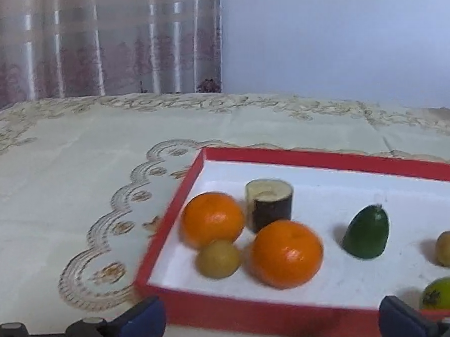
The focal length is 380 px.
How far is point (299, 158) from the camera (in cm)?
35.0
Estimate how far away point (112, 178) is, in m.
0.36
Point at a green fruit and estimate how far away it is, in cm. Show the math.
Pixel: (365, 237)
Opposite edges: (359, 258), (376, 204)
Size in the image = √((376 − 359)² + (258 − 204)²) = 57 px
True size ≈ 4.1 cm
Distance = focal length × true size / size in the image = 380 × 4.1 / 57 = 27.3 cm
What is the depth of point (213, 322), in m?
0.20
